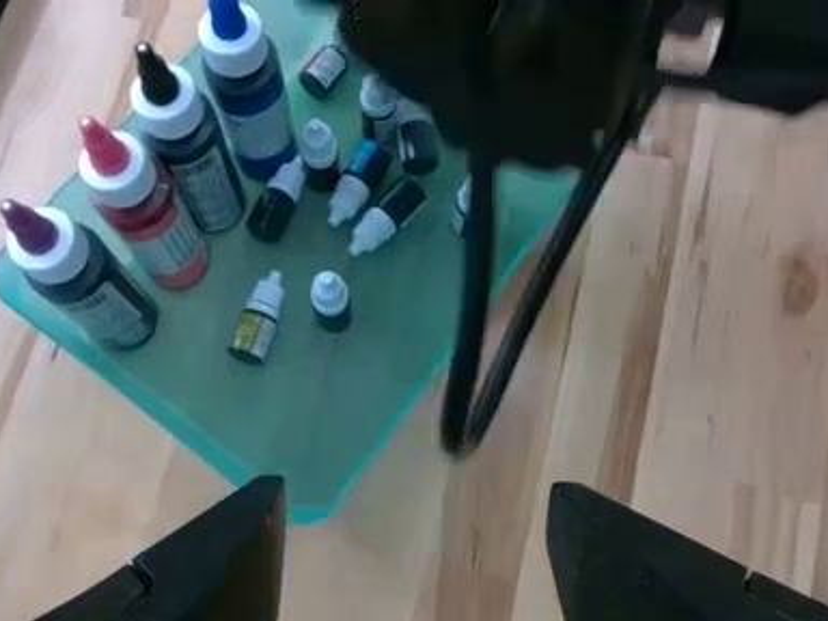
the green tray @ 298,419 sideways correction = Left: 4.5 cm.
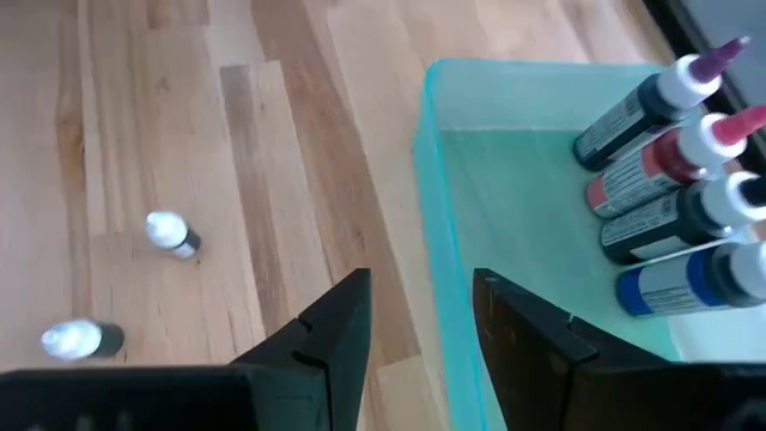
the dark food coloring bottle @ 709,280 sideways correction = Right: 16.4 cm.
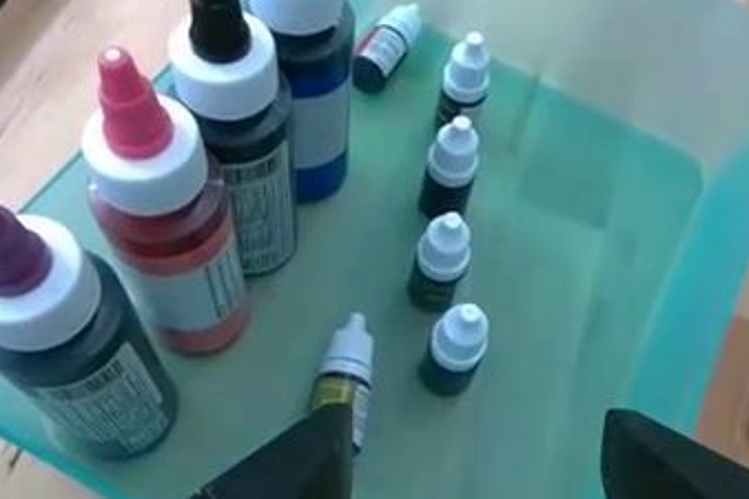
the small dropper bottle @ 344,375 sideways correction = Left: 3.7 cm.
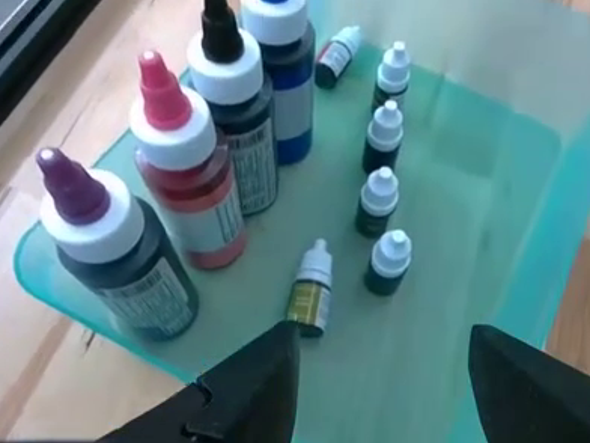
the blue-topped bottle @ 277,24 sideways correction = Left: 4.0 cm.
